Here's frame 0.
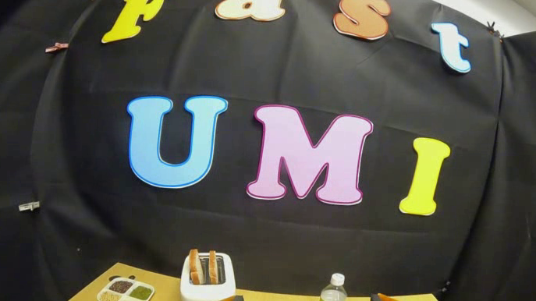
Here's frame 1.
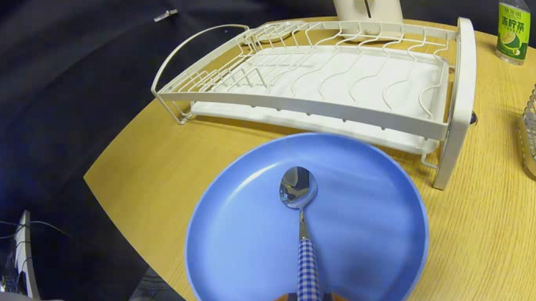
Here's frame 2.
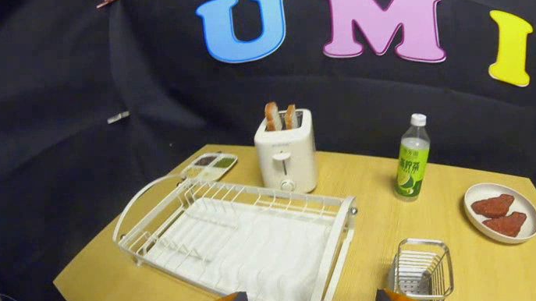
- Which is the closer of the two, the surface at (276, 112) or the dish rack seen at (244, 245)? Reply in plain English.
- It looks like the dish rack seen at (244, 245) is nearer.
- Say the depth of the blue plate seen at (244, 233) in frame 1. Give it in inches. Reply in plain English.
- 8.1 inches from the camera.
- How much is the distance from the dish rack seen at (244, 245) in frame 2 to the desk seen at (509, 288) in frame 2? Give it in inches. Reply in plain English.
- Close to 18.8 inches.
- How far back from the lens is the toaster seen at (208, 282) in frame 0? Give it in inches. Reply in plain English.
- I'd say 18.1 inches.
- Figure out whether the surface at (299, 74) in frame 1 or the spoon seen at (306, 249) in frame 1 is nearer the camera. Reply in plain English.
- The spoon seen at (306, 249) in frame 1, I think.
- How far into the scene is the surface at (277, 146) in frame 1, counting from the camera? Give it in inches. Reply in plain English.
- Around 9.3 inches.
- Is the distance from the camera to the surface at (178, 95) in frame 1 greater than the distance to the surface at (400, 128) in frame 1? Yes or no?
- Yes
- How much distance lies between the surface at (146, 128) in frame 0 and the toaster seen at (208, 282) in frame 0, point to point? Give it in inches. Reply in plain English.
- About 20.6 inches, straight-line.
